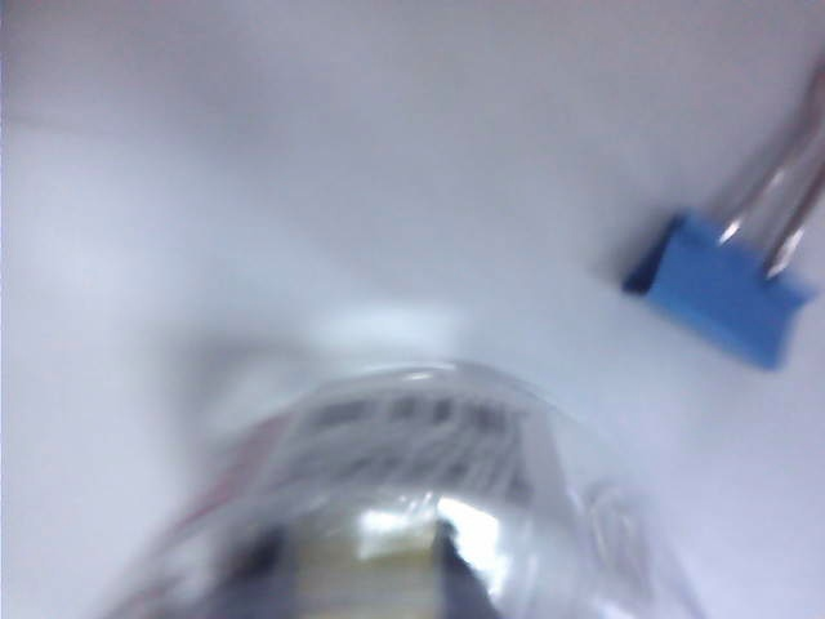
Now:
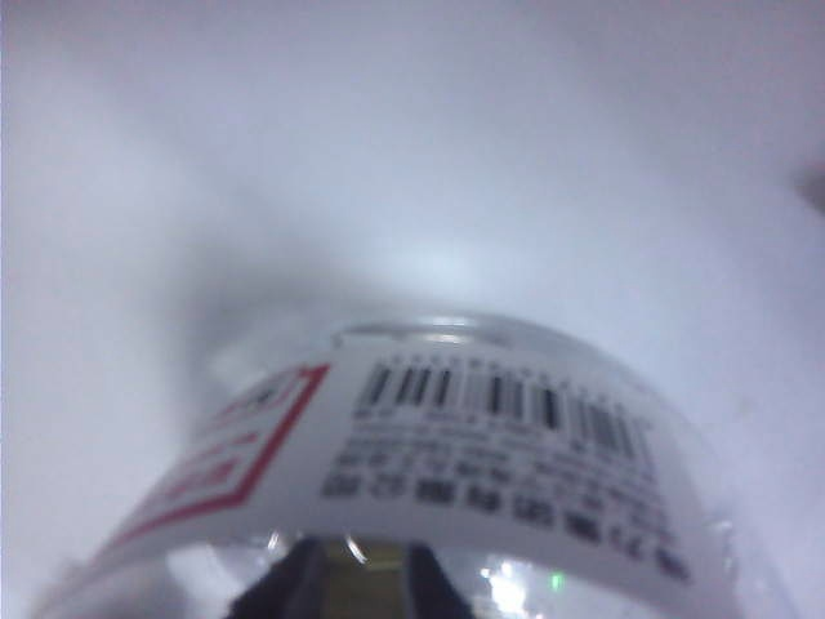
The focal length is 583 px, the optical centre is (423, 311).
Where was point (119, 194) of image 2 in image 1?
[89, 329]
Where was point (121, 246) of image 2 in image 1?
[93, 366]
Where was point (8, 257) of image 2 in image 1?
[8, 383]
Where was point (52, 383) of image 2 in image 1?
[43, 478]
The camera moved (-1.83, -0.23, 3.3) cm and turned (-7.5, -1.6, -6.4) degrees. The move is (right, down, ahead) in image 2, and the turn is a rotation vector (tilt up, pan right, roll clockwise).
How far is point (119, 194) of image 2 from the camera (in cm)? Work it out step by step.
In image 1: (89, 329)
Lens distortion: small
Without the rotation = (89, 329) rotated by (7.5, 1.6, 6.4) degrees = (112, 217)
Parallax in y = 217 - 194 = 23 px
Pixels from centre = 217 - 311 = -94 px
Depth = (focal length × move down - pixels from centre × move ahead) / parallax = (583 × (-0.23) - (-94) × 3.3) / 23 = (-134.09 - (-310.2)) / 23 = 176.11 / 23 = 7.7 cm
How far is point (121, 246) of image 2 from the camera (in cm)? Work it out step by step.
In image 1: (93, 366)
Lens distortion: small
Without the rotation = (93, 366) rotated by (7.5, 1.6, 6.4) degrees = (114, 254)
Parallax in y = 254 - 246 = 8 px, too small to triangulate
Depth ≈ 8.6 cm
